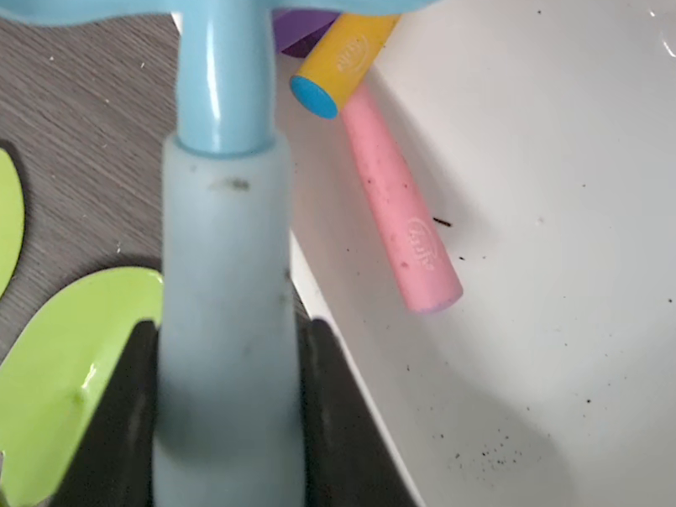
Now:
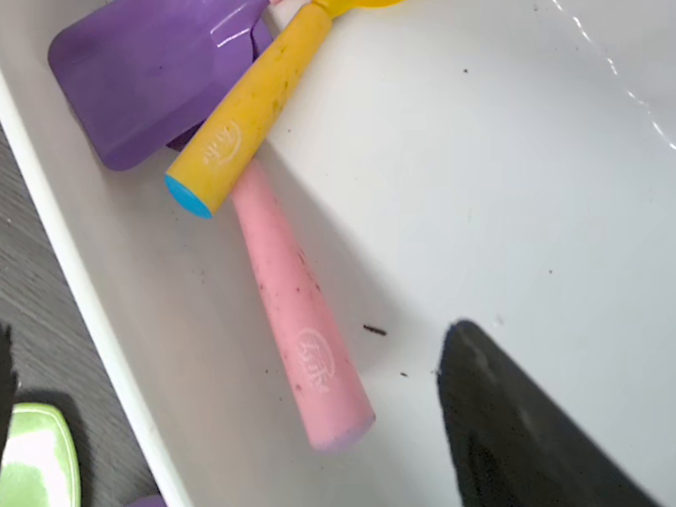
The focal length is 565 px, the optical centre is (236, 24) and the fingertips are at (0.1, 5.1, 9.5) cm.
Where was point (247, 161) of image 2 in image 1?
[365, 71]
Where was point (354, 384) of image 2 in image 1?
[449, 265]
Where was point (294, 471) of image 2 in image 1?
[370, 329]
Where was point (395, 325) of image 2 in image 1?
[463, 219]
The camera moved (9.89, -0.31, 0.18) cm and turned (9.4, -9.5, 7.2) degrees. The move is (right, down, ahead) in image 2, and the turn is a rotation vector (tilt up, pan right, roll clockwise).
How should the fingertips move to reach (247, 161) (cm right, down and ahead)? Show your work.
Same point in image 1: (365, 71)
Lens distortion: small
Without the rotation = (365, 71) rotated by (-9.4, 9.5, -7.2) degrees = (485, 147)
Disparity in x = 485 - 247 = 238 px
Pixels from centre = 485 - 236 = 249 px
Depth = (focal length * move right - pixels from centre * move ahead) / disparity = (565 * 9.89 - 249 * 0.18) / 238 = (5587.85 - 44.82) / 238 = 5543.03 / 238 = 23.3 cm
Right of the camera ≈ 0.4 cm
Down from the camera ≈ 5.3 cm
From the fingertips = (right, down, depth) - fingertips = (0.4, 5.3, 23.3) - (0.1, 5.1, 9.5) = (0.3, 0.2, 13.8) cm
Between the fingers? no
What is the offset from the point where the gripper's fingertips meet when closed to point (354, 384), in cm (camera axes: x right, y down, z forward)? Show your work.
Same point in image 1: (449, 265)
Lens distortion: small
Without the rotation = (449, 265) rotated by (-9.4, 9.5, -7.2) degrees = (632, 371)
Disparity in x = 632 - 354 = 278 px
Pixels from centre = 632 - 236 = 396 px
Depth = (focal length * move right - pixels from centre * move ahead) / disparity = (565 * 9.89 - 396 * 0.18) / 278 = (5587.85 - 71.28) / 278 = 5516.57 / 278 = 19.8 cm
Right of the camera ≈ 4.2 cm
Down from the camera ≈ 11.8 cm
From the fingertips = (right, down, depth) - fingertips = (4.2, 11.8, 19.8) - (0.1, 5.1, 9.5) = (4.1, 6.7, 10.3) cm
Between the fingers? no
